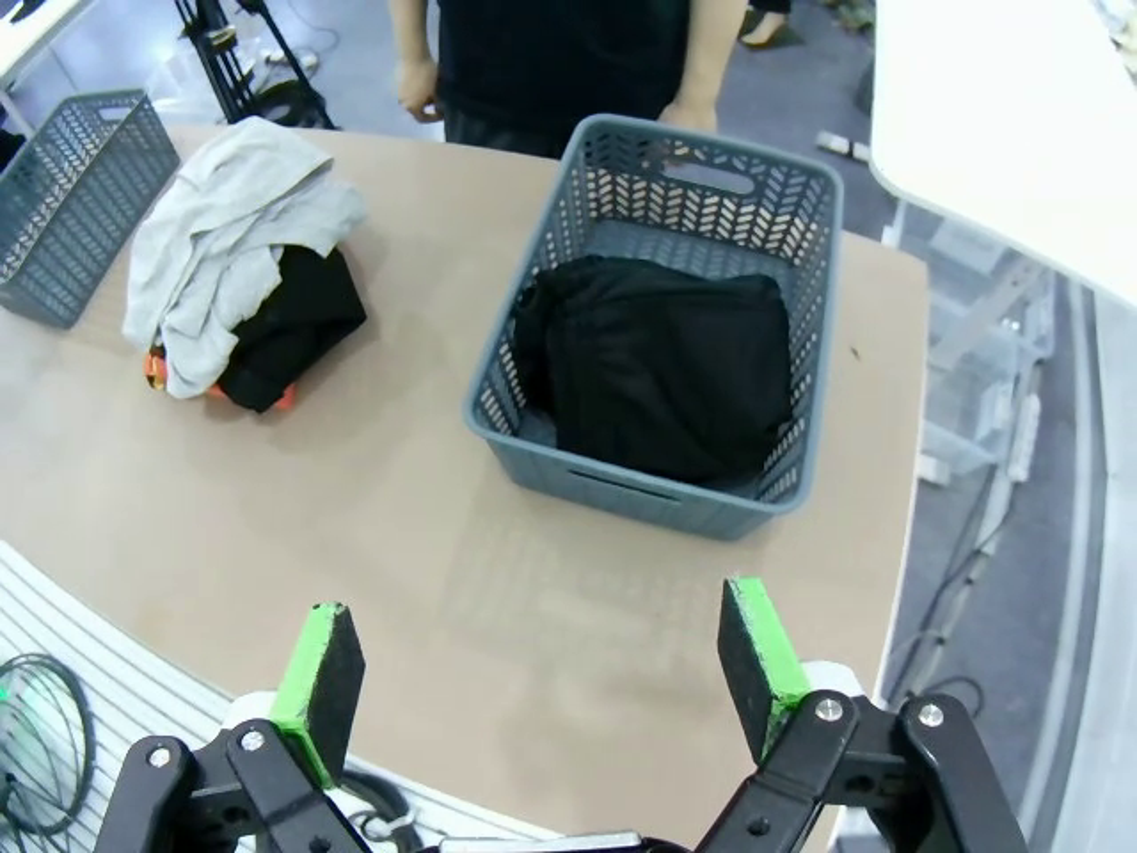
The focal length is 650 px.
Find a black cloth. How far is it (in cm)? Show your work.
Position in the image: (658, 365)
Edges: (516, 353), (789, 387)
Span in the image = sqrt((789 - 516)**2 + (387 - 353)**2) = 275 px
Physical span ~ 19.4 cm
Depth = focal length * physical span / span in the image = 650 * 19.4 / 275 = 45.9 cm
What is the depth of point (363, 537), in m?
0.505
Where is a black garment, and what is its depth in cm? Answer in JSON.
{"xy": [523, 63], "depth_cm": 71.4}
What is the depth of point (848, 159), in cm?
177.2
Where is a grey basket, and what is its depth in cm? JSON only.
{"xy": [693, 203], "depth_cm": 55.6}
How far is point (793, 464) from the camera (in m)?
0.407
